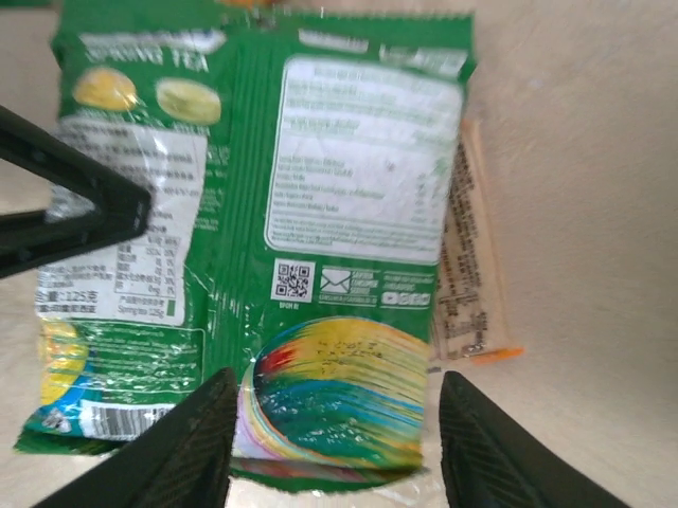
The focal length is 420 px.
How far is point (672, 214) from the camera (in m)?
0.165
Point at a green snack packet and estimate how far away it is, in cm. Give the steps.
Position in the image: (346, 121)
Opposite edges: (225, 251), (435, 275)
Size in pixels = √((435 − 225)² + (275 − 251)²) = 211 px
True size ≈ 6.5 cm
Distance = focal length × true size ÷ size in pixels = 420 × 6.5 ÷ 211 = 12.9 cm
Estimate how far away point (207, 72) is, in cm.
12.3
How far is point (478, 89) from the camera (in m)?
0.168
